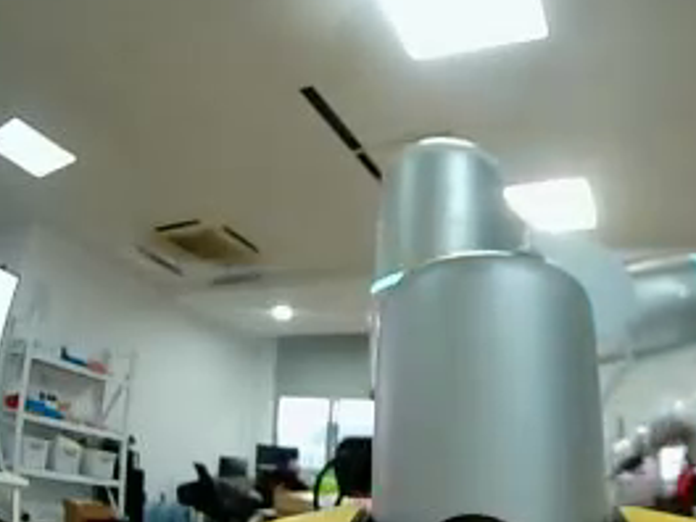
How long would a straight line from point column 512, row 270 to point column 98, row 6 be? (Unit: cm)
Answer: Straight line: 270.5 centimeters.
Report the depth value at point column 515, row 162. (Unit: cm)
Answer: Maybe 300.7 centimeters.
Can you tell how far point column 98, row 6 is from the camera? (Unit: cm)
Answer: Point column 98, row 6 sits about 221.4 centimeters away.
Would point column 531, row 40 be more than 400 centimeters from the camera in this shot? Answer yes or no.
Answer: No
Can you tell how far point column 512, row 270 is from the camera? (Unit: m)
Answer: Roughly 0.100 meters.
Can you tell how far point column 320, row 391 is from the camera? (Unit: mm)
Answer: 5998 millimeters.
